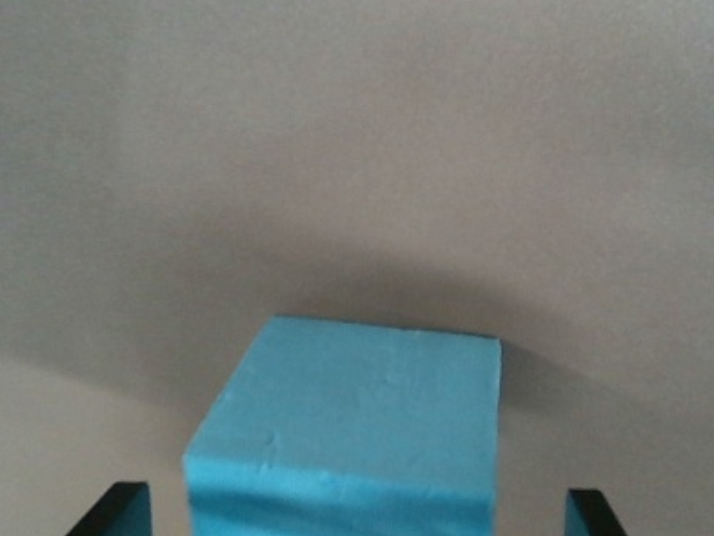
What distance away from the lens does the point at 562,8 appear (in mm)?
144

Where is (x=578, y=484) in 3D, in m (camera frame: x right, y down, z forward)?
(0.062, 0.060, 0.192)

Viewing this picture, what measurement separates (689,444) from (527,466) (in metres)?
0.043

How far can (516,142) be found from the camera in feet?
0.518

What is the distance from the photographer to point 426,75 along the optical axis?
15.6 cm

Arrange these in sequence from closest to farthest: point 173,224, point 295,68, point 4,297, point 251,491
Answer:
point 251,491 < point 295,68 < point 173,224 < point 4,297

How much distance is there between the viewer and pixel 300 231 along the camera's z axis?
0.586ft

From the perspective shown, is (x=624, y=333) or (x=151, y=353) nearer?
(x=624, y=333)

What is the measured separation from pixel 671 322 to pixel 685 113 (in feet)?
0.168

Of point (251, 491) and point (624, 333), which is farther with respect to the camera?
point (624, 333)

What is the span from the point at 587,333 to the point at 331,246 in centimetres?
6.8

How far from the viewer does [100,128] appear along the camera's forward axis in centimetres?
17.8

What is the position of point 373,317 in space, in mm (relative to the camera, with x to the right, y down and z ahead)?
(5, 13, 185)

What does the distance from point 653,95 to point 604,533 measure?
0.297ft

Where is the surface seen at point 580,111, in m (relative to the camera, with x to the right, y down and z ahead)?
(0.049, -0.035, 0.152)

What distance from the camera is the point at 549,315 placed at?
174mm

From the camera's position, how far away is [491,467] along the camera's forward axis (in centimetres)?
13.6

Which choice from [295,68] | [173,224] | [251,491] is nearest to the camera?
[251,491]

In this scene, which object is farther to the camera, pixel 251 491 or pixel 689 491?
pixel 689 491

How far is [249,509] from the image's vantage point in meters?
0.141

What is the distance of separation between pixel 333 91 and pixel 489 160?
0.129 ft

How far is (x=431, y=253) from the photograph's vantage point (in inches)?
6.83
